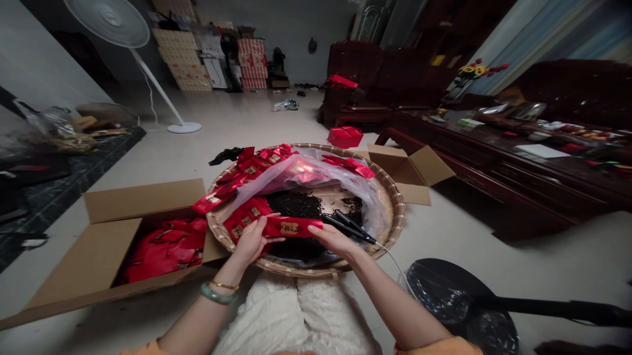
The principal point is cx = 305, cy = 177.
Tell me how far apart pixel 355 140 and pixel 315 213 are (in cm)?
144.2

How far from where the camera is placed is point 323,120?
210.5 cm

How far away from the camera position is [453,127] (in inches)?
92.69

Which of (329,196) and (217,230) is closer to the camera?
(217,230)

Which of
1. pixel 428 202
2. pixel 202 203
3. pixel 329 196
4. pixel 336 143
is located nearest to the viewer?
pixel 202 203

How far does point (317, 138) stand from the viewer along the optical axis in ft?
5.842

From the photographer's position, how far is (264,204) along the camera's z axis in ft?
1.669

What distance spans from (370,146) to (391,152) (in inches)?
6.51

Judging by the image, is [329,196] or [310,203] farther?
[329,196]

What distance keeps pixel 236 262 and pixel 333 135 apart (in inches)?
64.78

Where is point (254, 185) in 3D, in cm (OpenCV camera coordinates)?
(-14.9, 3.2, 44.9)

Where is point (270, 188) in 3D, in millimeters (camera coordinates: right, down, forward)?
(-115, 47, 507)

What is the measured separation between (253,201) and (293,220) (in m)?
0.222

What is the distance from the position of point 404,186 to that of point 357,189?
1.530ft

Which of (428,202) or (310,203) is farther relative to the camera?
(428,202)

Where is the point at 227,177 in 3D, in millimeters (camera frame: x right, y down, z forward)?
(-294, 2, 584)

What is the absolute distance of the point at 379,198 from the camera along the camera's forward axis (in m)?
0.594

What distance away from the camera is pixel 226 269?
11.29 inches

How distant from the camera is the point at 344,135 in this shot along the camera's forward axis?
1576mm

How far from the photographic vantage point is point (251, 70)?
3.673m

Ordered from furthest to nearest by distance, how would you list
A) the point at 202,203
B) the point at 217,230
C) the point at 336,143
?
the point at 336,143 → the point at 202,203 → the point at 217,230

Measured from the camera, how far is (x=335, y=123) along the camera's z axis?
6.127ft

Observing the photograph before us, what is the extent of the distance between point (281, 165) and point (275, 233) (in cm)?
22.6
